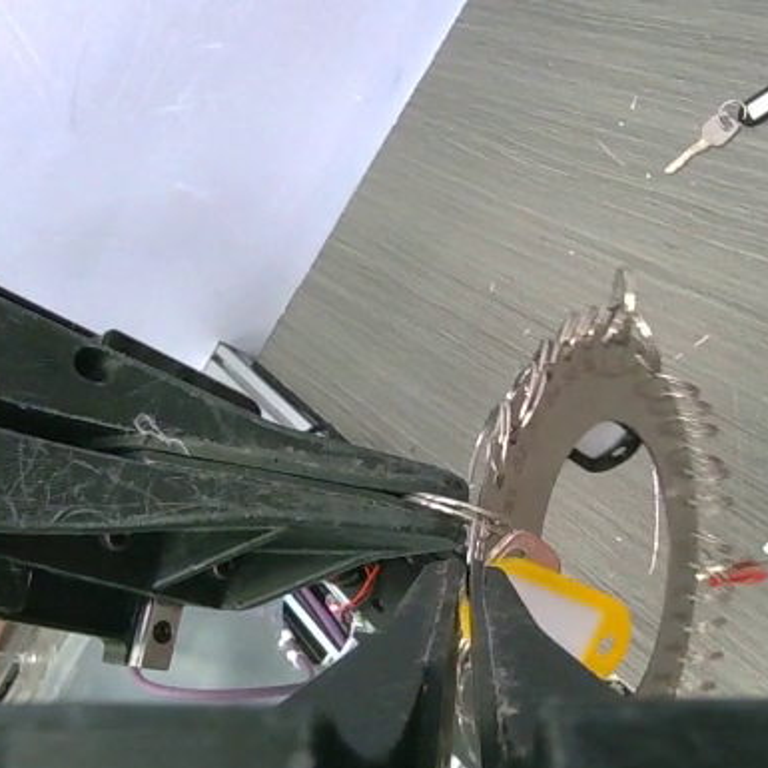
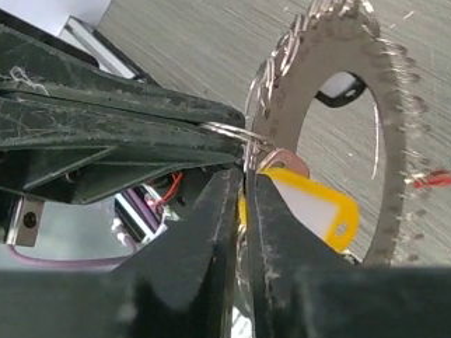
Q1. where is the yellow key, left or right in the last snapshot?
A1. Right.

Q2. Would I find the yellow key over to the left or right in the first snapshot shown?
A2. Right.

